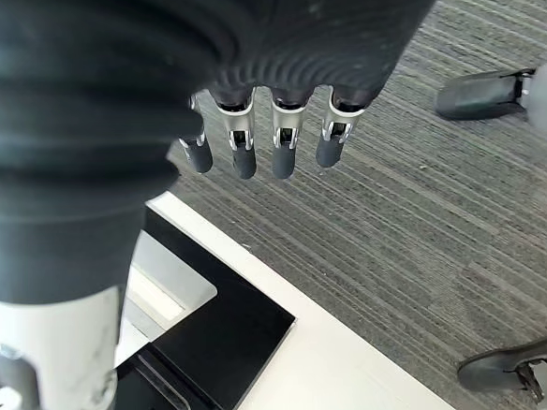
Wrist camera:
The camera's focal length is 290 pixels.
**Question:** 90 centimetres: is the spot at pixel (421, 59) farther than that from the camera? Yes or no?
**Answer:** No

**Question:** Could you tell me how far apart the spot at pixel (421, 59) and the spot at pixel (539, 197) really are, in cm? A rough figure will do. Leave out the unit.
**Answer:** 31

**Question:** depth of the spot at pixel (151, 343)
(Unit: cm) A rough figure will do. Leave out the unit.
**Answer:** 39

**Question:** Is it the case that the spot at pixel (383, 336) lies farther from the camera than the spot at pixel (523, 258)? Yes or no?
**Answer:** Yes

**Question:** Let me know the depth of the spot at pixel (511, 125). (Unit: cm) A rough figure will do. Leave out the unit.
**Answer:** 52

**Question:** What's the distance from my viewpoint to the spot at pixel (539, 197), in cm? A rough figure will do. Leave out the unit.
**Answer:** 52

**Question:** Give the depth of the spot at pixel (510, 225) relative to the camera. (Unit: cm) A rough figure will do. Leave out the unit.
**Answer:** 54

